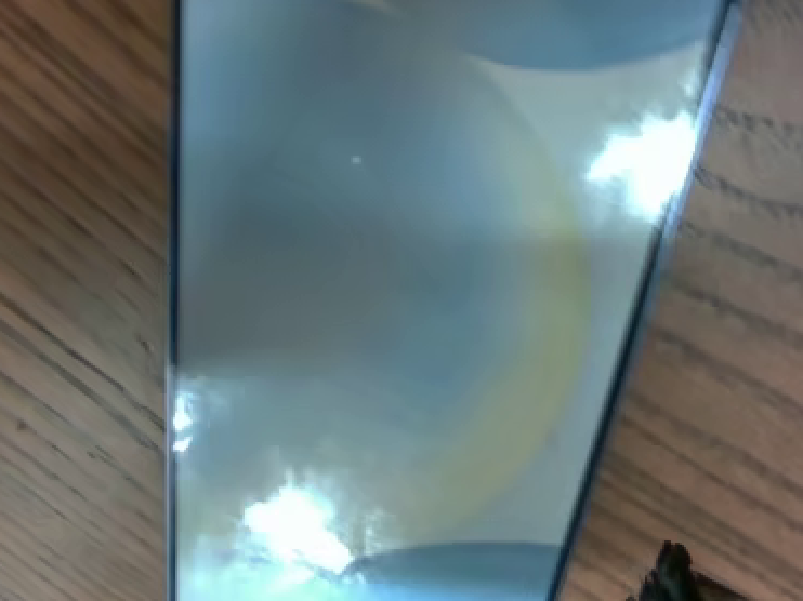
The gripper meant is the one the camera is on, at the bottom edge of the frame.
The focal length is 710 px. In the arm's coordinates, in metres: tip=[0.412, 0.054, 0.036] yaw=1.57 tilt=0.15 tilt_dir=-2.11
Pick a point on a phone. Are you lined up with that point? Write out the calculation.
Phone: pixel (440, 111)
Spot straight below the gripper: (334, 471)
Offset right in the picture ≈ 0.014 m
Offset up in the picture ≈ 0.062 m
Picture right, in the arm's axes = (cos(yaw), sin(yaw)) = (cos(1.57), sin(1.57)) = (0.001, 1.000)
Picture up, in the arm's axes = (-sin(yaw), cos(yaw)) = (-1.000, 0.001)
Move = offset right × picture right + offset up × picture up = 0.014 × (0.001, 1.000) + 0.062 × (-1.000, 0.001) = (-0.062, 0.014) m
New position = tip + move = (0.412, 0.054) + (-0.062, 0.014) = (0.350, 0.068) m
Length of the move = √((-0.062)² + 0.014²) = 0.064 m
Lined up (within 0.02 m)? 0.064 ≥ 0.02, so no
